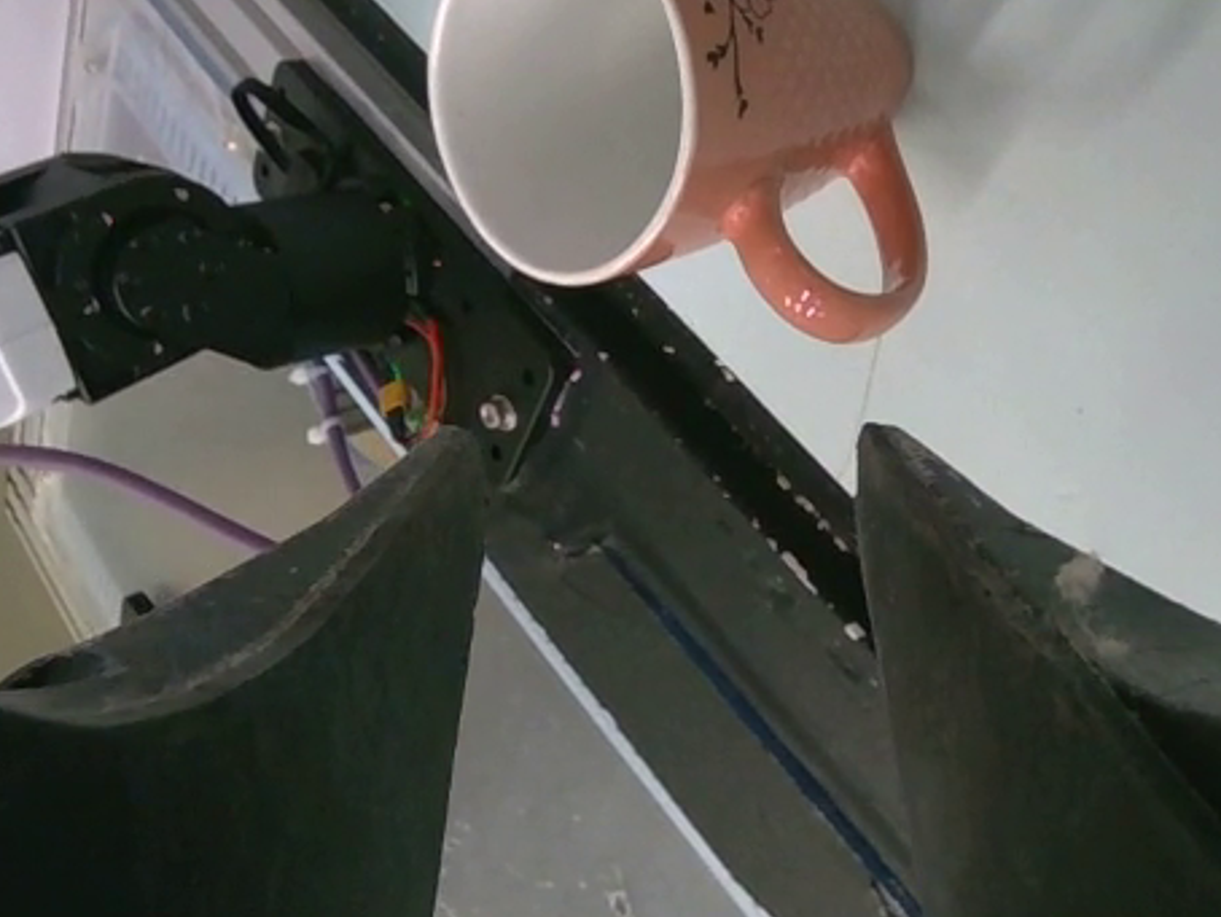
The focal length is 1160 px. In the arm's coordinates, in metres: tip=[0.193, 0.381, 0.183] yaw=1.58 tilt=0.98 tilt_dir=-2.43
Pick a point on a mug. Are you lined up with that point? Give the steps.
Mug: pixel (754, 95)
Going straight down, the gripper lands at: (1168, 285)
Gap right in the image ≈ -0.052 m
Gap up in the image ≈ 0.043 m
Image right, in the arm's axes = (cos(yaw), sin(yaw)) = (cos(1.58), sin(1.58)) = (-0.009, 1.000)
Image up, in the arm's axes = (-sin(yaw), cos(yaw)) = (-1.000, -0.009)
Move = gap right * image right + gap up * image up = -0.052 * (-0.009, 1.000) + 0.043 * (-1.000, -0.009) = (-0.043, -0.052) m
Target = tip + move = (0.193, 0.381) + (-0.043, -0.052) = (0.150, 0.329) m
Distance to move = sqrt((-0.043)^2 + (-0.052)^2) = 0.067 m
Lined up (within 0.02 m)? 0.067 >= 0.02, so no
